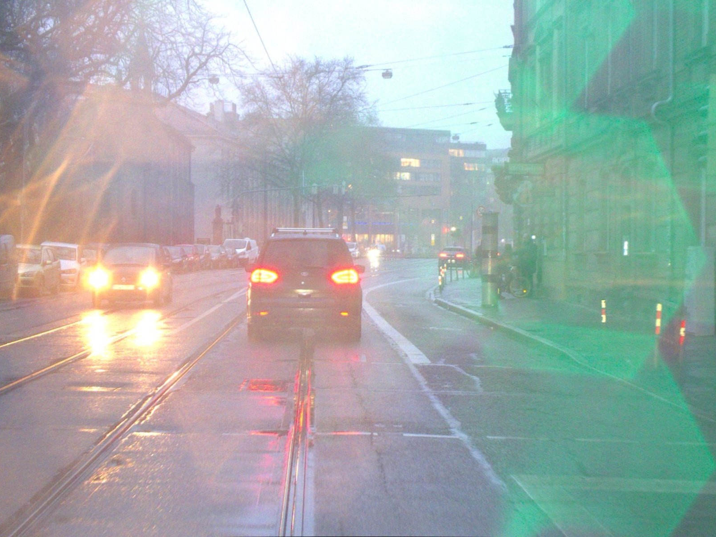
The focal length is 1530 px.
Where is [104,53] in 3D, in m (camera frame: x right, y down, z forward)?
(-8.64, -7.27, 52.11)

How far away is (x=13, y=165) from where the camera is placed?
5525 cm

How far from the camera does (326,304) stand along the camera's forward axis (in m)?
23.7

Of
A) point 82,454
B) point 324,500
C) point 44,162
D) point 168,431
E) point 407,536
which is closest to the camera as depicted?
point 407,536

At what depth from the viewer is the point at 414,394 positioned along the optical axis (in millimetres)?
15960

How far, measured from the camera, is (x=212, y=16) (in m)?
55.5

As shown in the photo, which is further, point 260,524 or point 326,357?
point 326,357

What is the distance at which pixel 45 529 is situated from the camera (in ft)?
27.1

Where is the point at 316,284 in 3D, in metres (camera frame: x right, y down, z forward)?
(-0.64, 0.25, 23.71)

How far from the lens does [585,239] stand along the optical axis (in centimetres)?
3995

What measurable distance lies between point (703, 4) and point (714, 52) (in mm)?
400

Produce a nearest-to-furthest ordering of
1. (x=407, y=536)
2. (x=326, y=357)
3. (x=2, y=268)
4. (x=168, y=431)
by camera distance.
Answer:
(x=407, y=536)
(x=168, y=431)
(x=326, y=357)
(x=2, y=268)

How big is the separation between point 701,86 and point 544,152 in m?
35.0

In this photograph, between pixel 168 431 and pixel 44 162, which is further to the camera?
pixel 44 162

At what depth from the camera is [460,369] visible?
1963cm

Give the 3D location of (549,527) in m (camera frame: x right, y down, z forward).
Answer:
(1.04, 1.41, 8.38)

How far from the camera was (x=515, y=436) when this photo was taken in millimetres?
12789

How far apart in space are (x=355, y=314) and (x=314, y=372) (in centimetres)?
111

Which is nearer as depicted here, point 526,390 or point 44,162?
point 526,390

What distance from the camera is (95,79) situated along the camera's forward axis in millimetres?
57755

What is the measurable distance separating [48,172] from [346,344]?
45.6 metres

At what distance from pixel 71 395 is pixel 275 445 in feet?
12.8

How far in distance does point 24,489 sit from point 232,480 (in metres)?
1.34
